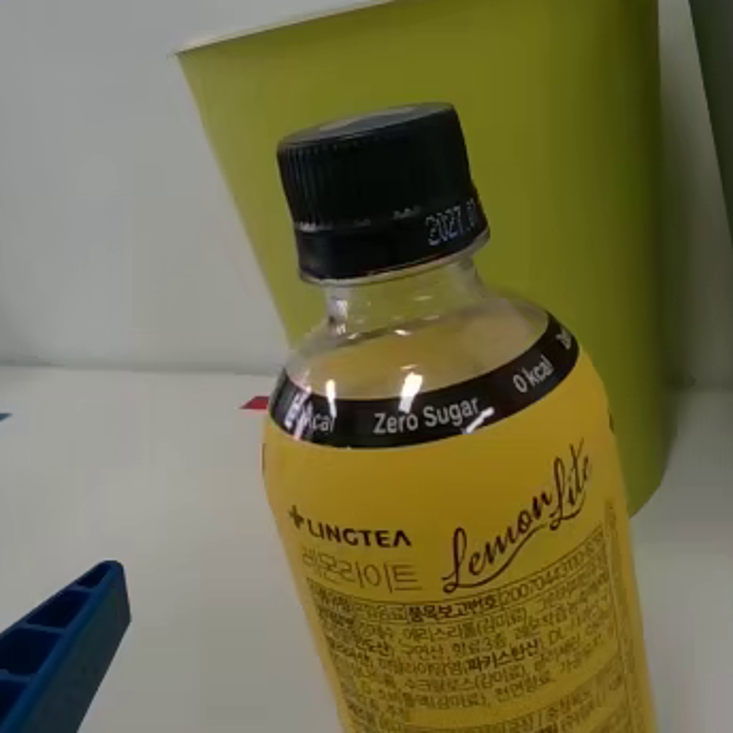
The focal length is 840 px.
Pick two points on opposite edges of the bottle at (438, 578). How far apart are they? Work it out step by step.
Actual span ≈ 5.7 cm
Edges: (303, 604), (627, 544)
Span in pixels = √((627 - 303)² + (604 - 544)²) = 330 px
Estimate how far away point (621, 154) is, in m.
0.302
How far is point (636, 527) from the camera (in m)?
0.360
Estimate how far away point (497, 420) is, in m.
0.124
